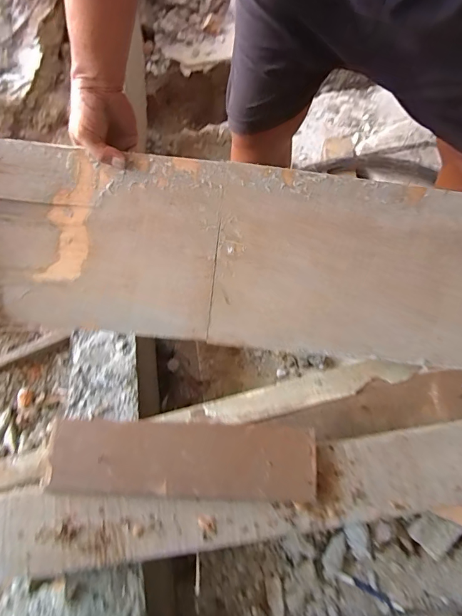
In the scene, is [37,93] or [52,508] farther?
[37,93]

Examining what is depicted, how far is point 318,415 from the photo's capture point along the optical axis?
2.622 ft

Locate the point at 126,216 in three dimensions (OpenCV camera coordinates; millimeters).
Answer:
(-137, -121, 514)

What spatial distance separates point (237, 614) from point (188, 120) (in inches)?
58.60

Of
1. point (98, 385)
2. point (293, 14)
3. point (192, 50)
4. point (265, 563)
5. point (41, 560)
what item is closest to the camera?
point (293, 14)

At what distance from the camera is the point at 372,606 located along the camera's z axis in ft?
2.754

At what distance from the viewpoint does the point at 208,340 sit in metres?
0.566

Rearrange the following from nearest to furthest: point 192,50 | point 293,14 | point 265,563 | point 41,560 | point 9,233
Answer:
point 293,14
point 9,233
point 41,560
point 265,563
point 192,50

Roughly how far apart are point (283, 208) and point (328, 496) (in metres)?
0.458

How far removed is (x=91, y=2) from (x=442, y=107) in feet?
1.481

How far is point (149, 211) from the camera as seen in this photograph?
0.513 meters

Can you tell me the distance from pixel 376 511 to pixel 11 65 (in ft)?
5.740

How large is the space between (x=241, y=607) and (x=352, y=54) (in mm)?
1041

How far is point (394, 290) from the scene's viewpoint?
54.8 cm

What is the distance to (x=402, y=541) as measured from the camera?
0.878 metres

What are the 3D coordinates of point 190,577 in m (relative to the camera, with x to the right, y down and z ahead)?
(-0.090, 0.604, 0.876)

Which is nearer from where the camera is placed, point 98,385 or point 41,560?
point 41,560

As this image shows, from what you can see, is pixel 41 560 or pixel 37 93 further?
pixel 37 93

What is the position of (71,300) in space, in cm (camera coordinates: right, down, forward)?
(-22.1, -1.0, 54.0)

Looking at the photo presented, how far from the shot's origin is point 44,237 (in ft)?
1.700

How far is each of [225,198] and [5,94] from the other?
1.301m

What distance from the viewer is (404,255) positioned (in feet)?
1.740

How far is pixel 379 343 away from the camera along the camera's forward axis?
57.2 cm
